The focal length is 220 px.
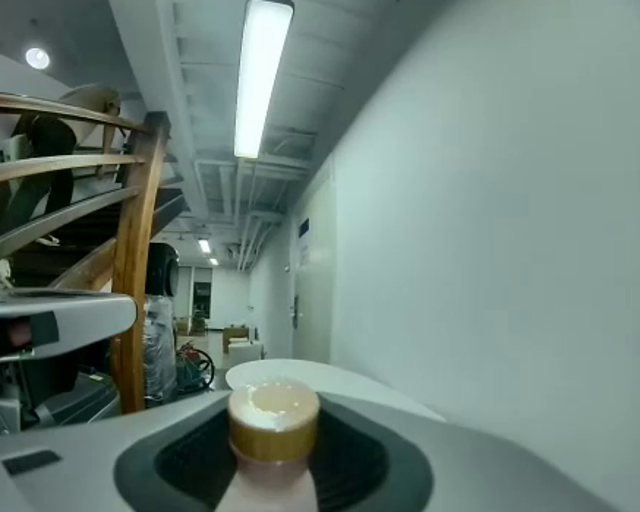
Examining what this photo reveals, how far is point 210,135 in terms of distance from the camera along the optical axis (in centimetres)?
146.6

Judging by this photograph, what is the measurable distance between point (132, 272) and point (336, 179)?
116.7 centimetres

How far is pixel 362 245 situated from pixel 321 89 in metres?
1.028

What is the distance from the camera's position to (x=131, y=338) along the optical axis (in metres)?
0.719

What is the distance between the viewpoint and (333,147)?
4.385ft

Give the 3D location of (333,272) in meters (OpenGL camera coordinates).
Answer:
(0.073, -0.091, -1.213)

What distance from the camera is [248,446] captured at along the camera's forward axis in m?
0.060

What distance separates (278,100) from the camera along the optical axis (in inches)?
51.03

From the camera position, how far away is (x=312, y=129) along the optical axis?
1.570m

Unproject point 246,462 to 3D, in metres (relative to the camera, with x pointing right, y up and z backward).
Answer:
(-0.025, -0.081, -0.061)

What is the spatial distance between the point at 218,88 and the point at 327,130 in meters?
0.736

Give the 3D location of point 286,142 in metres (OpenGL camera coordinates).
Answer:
(-0.242, 0.910, -1.679)

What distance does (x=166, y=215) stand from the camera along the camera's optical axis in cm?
151.0

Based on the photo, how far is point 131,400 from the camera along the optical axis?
0.645 m

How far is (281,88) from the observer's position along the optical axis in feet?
3.982

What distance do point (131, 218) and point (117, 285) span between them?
0.330 metres

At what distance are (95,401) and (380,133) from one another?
1456mm
